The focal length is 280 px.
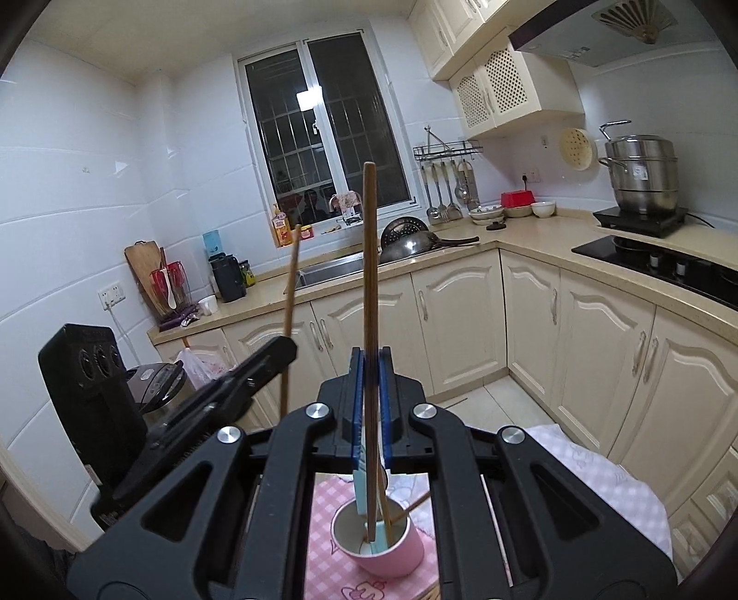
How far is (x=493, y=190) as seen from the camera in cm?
171.1

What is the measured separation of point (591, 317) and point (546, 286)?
0.246 meters

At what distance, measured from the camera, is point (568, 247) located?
2.805 ft

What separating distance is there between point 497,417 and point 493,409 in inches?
2.29

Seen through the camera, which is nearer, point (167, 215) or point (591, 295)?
point (591, 295)

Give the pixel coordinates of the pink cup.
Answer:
[394, 563]

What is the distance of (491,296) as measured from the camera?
126.0 cm

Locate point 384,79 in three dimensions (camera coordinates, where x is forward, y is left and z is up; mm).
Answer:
(1485, -82, 1310)

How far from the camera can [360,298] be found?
3.870 feet

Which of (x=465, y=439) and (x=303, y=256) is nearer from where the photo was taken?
(x=465, y=439)

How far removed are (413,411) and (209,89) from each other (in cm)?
205.5

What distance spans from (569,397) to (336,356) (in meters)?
1.020

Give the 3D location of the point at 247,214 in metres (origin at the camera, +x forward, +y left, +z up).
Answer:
(1.555, 0.737, 0.414)

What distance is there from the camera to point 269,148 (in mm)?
1558

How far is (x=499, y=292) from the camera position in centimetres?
126.0

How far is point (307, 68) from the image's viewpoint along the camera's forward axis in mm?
1430

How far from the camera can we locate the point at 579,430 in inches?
30.92

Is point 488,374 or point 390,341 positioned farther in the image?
point 488,374
